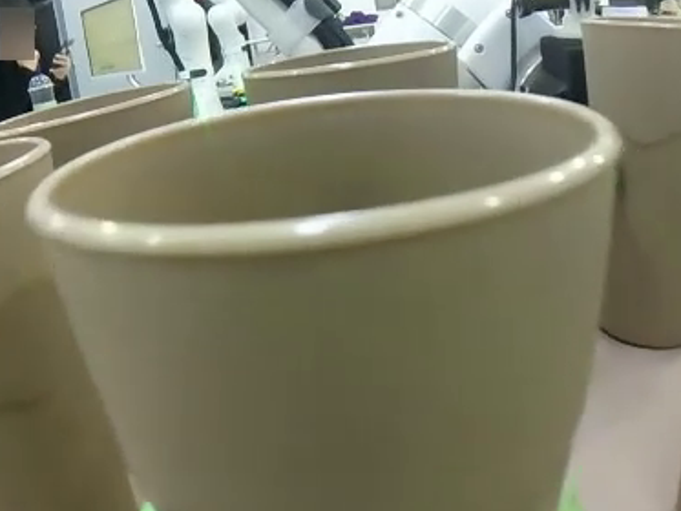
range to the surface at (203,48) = 2165 millimeters.
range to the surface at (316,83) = 217 millimeters.
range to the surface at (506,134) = 100 millimeters.
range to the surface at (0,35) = 2490 millimeters.
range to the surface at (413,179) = 114 millimeters.
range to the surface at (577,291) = 65 millimeters.
